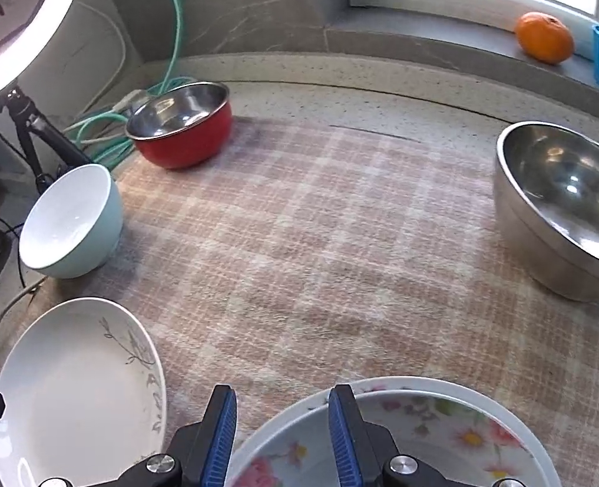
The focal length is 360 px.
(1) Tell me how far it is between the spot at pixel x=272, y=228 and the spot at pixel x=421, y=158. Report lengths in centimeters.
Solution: 15.2
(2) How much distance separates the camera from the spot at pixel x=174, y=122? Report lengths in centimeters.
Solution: 36.7
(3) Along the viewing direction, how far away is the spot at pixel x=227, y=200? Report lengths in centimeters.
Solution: 31.6
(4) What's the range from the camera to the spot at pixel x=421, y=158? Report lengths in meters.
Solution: 0.317
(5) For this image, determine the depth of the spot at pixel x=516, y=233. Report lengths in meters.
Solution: 0.200
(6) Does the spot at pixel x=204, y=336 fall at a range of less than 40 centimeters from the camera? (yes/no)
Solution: Yes.
